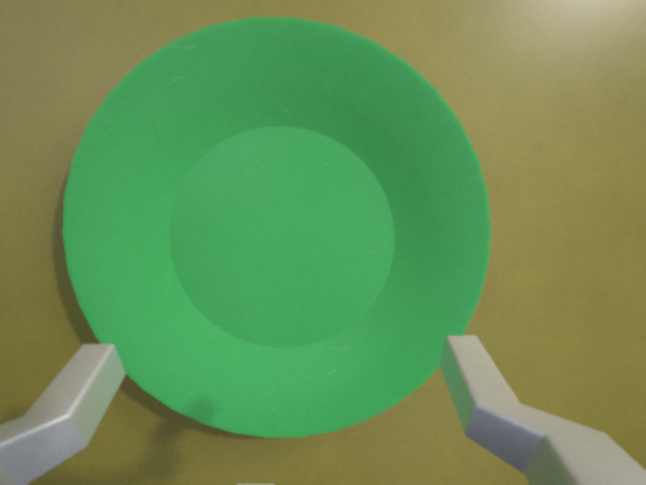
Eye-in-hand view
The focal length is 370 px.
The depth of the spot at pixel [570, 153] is 227 mm.
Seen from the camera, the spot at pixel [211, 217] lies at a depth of 225 mm.
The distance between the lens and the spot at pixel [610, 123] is 224 mm.
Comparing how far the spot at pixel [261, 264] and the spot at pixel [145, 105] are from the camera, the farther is the spot at pixel [261, 264].
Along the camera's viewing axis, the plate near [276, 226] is 227 mm out.
